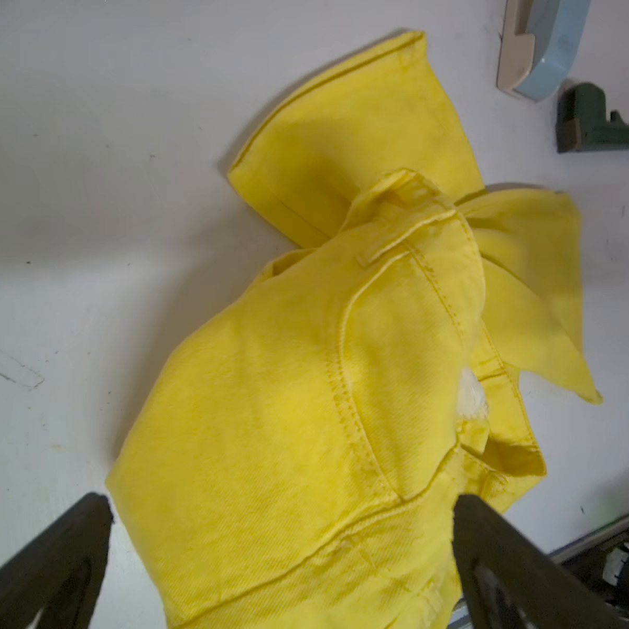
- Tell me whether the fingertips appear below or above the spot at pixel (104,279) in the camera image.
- The fingertips appear below the spot at pixel (104,279) in the camera image.
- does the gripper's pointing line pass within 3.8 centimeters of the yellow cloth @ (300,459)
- no
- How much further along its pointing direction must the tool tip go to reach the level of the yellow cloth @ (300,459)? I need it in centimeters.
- The approach-axis offset between the TCP and the yellow cloth @ (300,459) is 6.3 centimeters.
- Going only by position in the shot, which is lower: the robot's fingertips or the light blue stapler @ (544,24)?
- The robot's fingertips are lower in the shot.
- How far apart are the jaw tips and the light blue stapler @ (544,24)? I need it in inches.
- The distance separating the light blue stapler @ (544,24) from the fingertips is 17.0 inches.
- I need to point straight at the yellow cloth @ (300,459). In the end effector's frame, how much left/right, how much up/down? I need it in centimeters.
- To center the yellow cloth @ (300,459) on the tool axis, the gripper moves 1.0 centimeters right and 5.0 centimeters down.
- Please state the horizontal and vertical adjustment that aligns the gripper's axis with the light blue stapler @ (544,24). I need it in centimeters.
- To line the gripper up with the light blue stapler @ (544,24) in its own frame, it should move 23.7 centimeters right and 16.3 centimeters up.
